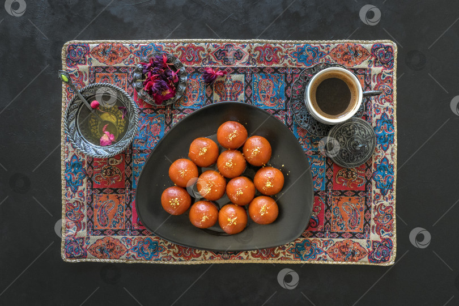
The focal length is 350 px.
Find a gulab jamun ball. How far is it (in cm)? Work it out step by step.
Position in the image: (232, 135)
Endpoints: (217, 135), (246, 134)
Apparent size = √((246 - 217)² + (135 - 134)²) = 29 px
True size ≈ 3.8 cm
Distance from the camera = focal length · true size / apparent size = 350 · 3.8 / 29 = 45.9 cm
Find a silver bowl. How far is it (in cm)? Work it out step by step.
Position in the image: (79, 118)
Endpoints: (72, 144), (128, 94)
Apparent size = √((128 - 72)² + (144 - 94)²) = 75 px
True size ≈ 10.2 cm
Distance from the camera = focal length · true size / apparent size = 350 · 10.2 / 75 = 47.6 cm
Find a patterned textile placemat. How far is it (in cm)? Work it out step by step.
Position in the image: (263, 87)
Endpoints: (61, 153), (394, 151)
Apparent size = √((394 - 61)² + (153 - 151)²) = 333 px
True size ≈ 48.0 cm
Distance from the camera = focal length · true size / apparent size = 350 · 48.0 / 333 = 50.5 cm
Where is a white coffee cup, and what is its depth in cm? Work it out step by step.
Position in the image: (352, 88)
Endpoints: (305, 103), (379, 92)
Apparent size = √((379 - 305)² + (103 - 92)²) = 75 px
True size ≈ 9.6 cm
Distance from the camera = focal length · true size / apparent size = 350 · 9.6 / 75 = 44.8 cm
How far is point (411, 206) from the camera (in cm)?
51.6
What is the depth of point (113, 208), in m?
0.508
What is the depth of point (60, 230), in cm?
52.1
